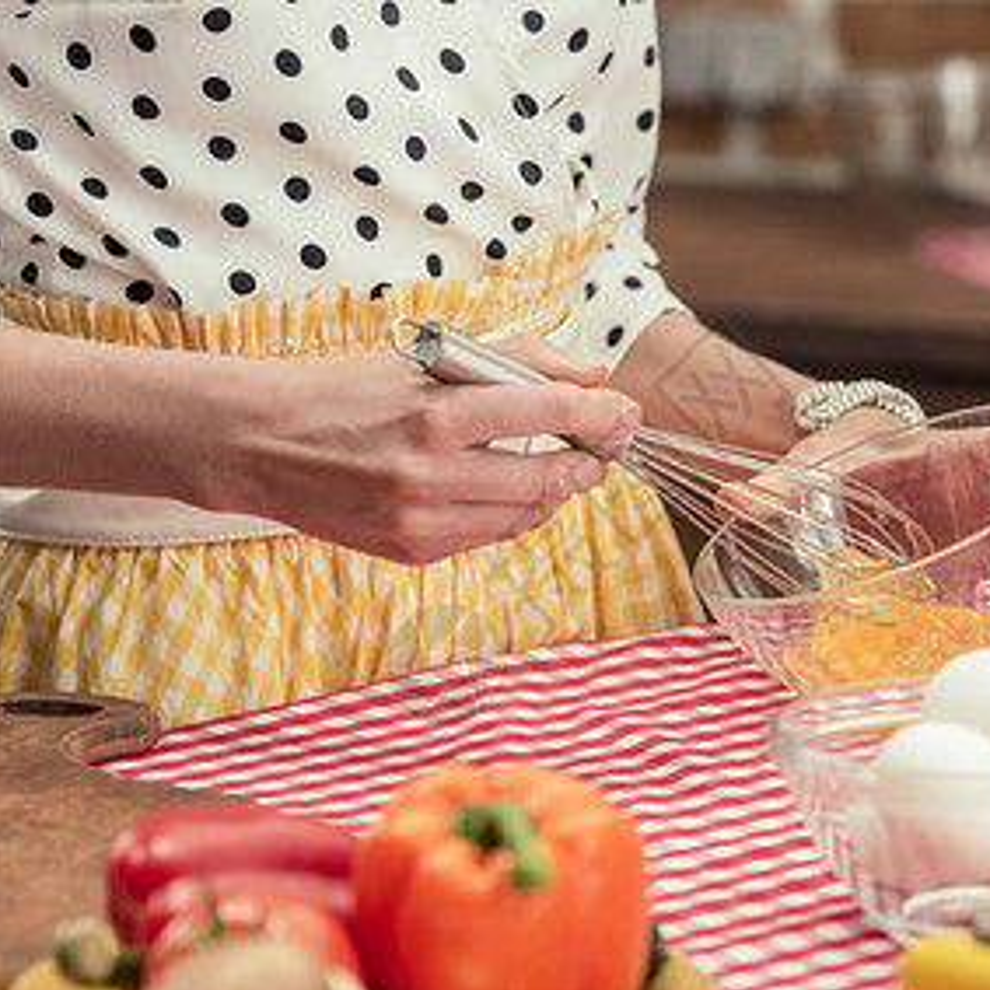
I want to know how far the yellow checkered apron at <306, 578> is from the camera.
186 cm
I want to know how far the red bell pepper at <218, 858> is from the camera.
135 cm
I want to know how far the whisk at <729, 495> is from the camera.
175 cm
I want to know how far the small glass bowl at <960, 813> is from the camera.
140 cm
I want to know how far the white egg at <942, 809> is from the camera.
140 cm
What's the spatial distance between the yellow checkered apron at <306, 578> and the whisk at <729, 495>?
22 cm
